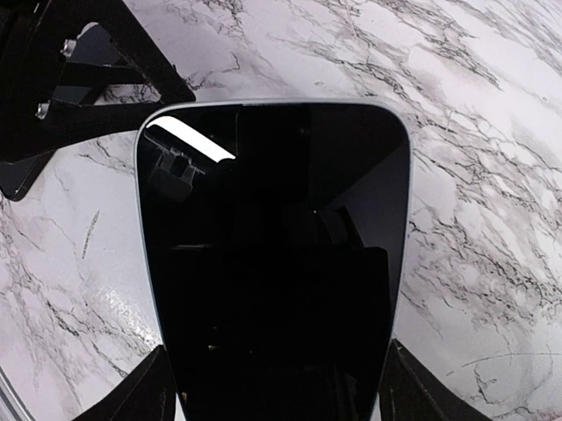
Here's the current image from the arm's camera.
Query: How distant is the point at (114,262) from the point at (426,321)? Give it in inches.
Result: 6.4
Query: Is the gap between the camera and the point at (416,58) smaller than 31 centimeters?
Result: Yep
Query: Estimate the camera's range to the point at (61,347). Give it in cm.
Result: 12.9
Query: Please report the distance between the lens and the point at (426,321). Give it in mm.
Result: 130
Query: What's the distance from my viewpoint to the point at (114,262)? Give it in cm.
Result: 14.3
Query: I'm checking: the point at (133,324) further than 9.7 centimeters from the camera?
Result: Yep
